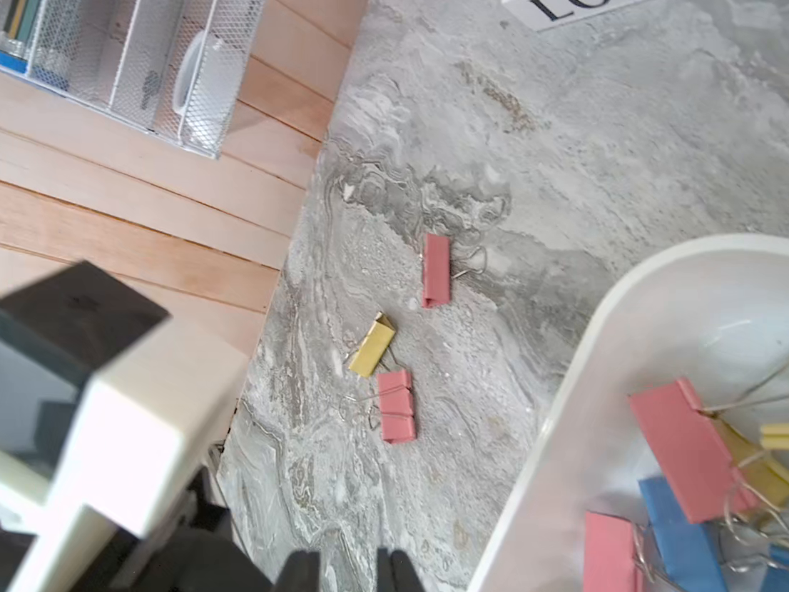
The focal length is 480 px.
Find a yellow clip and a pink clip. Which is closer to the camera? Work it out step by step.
Yellow clip: pixel (381, 332), depth ≈ 41.0 cm
Pink clip: pixel (680, 433), depth ≈ 20.2 cm
Depths: 20.2 < 41.0
Closer: pink clip
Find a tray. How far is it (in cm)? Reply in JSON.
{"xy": [704, 314], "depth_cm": 21.7}
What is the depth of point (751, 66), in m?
0.238
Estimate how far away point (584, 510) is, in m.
0.243
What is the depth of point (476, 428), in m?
0.328
